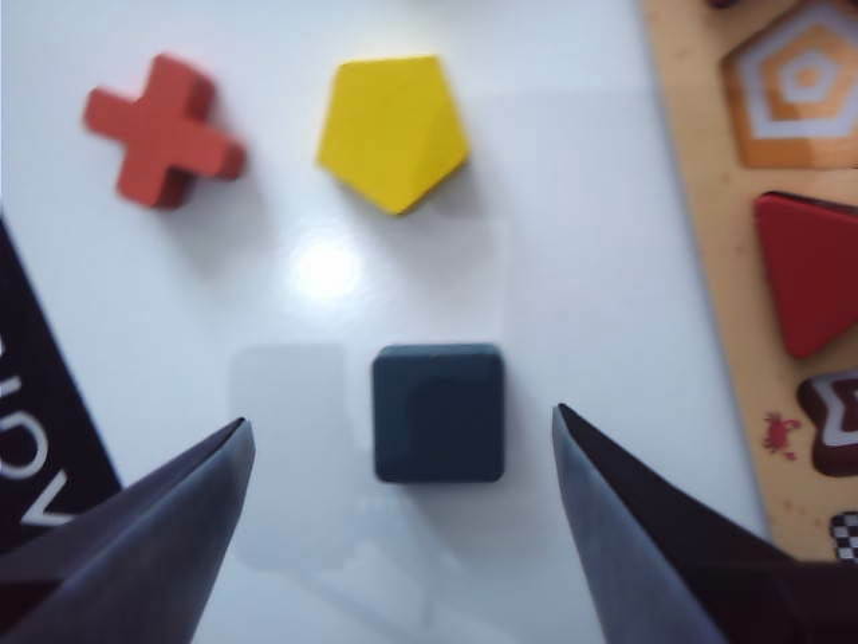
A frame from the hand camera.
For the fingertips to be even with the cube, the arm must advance 1.3 cm.
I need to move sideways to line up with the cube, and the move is 0.8 cm right.
